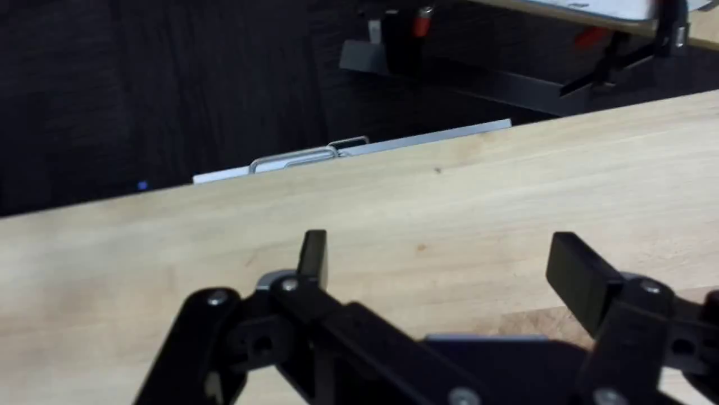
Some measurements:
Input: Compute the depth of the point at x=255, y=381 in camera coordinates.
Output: 0.367 metres from the camera.
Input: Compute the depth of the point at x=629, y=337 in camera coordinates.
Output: 0.088 metres from the camera.
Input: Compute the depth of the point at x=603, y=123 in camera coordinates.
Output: 0.329 metres from the camera.
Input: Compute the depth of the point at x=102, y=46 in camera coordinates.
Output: 1.308 metres from the camera.
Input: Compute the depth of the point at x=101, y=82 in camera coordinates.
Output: 1.313 metres from the camera.
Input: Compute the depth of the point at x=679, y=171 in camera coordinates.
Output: 0.325 metres from the camera.
